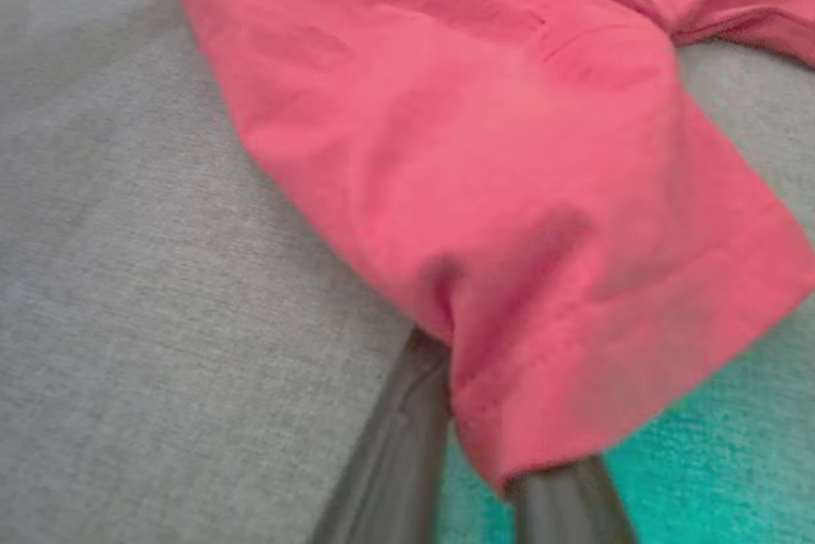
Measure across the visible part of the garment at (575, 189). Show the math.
True span ~ 15.2 cm
Opposite edges: (223, 94), (812, 253)
Span in pixels = sqrt((812 - 223)**2 + (253 - 94)**2) = 610 px
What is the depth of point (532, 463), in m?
0.06
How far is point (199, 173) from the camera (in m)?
0.13
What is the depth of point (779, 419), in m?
0.10
